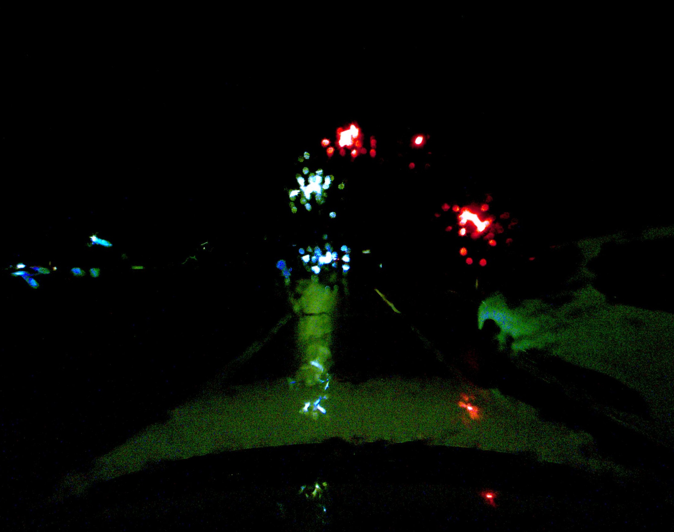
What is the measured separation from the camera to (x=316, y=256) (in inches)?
1265

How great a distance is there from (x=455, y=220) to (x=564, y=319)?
25010mm

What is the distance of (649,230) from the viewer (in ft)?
6.95

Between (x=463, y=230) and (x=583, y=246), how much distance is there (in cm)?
2326

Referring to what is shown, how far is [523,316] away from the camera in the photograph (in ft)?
11.2

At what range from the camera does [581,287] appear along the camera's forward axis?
263 cm

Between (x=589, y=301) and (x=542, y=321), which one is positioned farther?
(x=542, y=321)

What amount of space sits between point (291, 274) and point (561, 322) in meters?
22.2

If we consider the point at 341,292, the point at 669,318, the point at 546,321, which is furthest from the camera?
the point at 341,292

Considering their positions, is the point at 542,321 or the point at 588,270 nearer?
the point at 588,270

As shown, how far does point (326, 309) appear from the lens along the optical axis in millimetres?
9279

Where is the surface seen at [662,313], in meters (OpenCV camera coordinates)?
(2.14, 0.31, 1.93)

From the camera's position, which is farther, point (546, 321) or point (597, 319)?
point (546, 321)

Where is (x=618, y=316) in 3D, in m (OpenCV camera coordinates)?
(2.13, 0.38, 2.24)

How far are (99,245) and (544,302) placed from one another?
48.4 metres

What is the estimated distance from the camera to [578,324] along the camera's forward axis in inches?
101

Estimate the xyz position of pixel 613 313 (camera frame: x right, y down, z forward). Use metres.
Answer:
(2.13, 0.36, 2.28)

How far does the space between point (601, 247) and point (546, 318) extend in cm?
84

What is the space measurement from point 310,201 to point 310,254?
5555mm

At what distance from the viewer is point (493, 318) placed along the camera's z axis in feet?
13.7

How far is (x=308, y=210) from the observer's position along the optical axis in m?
31.7

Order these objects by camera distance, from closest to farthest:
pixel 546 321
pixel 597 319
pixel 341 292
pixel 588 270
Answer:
1. pixel 597 319
2. pixel 588 270
3. pixel 546 321
4. pixel 341 292

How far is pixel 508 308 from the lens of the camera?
3.79 metres
